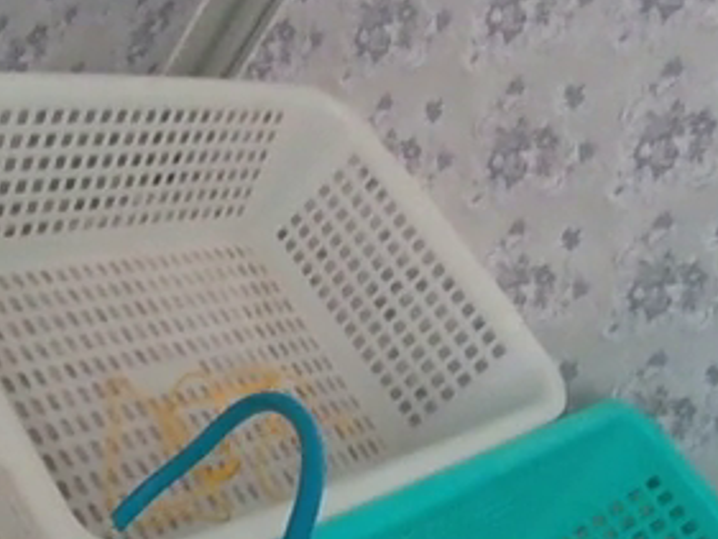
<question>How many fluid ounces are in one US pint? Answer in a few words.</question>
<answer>16 fluid ounces</answer>
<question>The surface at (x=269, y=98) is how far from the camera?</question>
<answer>Estimated at 0.624 meters.</answer>
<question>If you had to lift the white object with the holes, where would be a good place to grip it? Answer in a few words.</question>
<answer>By its raised rim</answer>
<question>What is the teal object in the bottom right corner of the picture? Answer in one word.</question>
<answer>Basket</answer>
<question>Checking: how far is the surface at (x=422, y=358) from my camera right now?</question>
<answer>It's roughly 0.627 meters from the lens.</answer>
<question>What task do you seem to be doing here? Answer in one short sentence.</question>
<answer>I seem to be moving a blue, curved, tube-like item into or out of a container.</answer>
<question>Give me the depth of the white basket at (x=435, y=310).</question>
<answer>It's roughly 0.626 meters from the lens.</answer>
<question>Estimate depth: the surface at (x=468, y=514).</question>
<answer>Approximately 0.511 meters.</answer>
